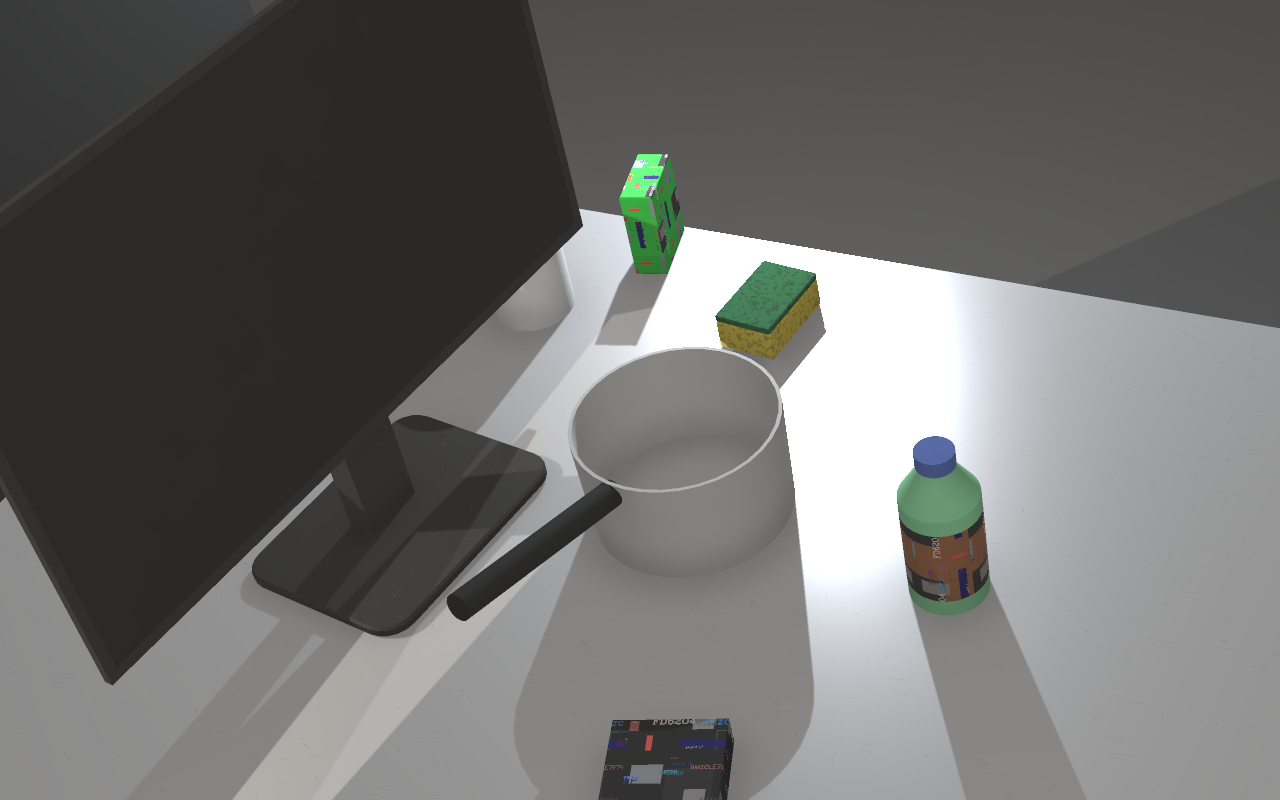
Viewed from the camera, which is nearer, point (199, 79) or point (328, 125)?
point (199, 79)

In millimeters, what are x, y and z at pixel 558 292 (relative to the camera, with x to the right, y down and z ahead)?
(-74, -98, 1796)

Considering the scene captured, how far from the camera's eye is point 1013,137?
9.755 feet

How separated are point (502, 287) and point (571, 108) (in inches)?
64.98

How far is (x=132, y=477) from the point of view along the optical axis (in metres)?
1.371

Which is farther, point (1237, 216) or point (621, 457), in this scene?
point (1237, 216)

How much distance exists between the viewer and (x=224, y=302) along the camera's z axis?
1.400 meters

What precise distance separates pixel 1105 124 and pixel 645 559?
167.3 centimetres

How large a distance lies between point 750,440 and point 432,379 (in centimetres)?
32.0

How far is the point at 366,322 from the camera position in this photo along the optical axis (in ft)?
5.022

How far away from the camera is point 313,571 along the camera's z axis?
1602 mm

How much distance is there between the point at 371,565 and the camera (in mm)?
1594

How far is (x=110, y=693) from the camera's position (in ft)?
5.092

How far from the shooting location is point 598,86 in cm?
330.3

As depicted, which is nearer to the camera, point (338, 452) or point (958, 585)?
point (958, 585)

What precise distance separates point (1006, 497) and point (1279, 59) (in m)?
1.725

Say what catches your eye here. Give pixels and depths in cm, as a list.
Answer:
- pot (661, 447): 164.8 cm
- box (652, 214): 179.2 cm

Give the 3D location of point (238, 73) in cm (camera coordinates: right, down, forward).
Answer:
(-27.6, -22.5, 135.4)
